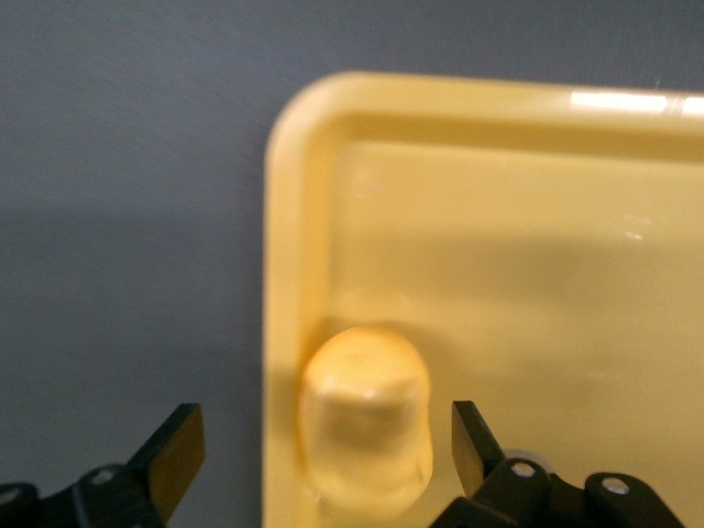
Of the potato at (367, 418) and the spot at pixel (97, 446), the more distant from the viewpoint is the spot at pixel (97, 446).
From where the picture was taken, the spot at pixel (469, 438) is about 12.6cm away.
Relative to the camera, the spot at pixel (651, 344) sits at a depth of 21.4cm.
The spot at pixel (437, 265) appears at a camera distance of 20.9cm.
The distance from the camera to the spot at pixel (61, 67) is 19.9cm.
The spot at pixel (651, 344) lies at a distance from the spot at pixel (437, 265) of about 11.7cm.
The spot at pixel (304, 83) appears at a camera distance of 19.6cm.
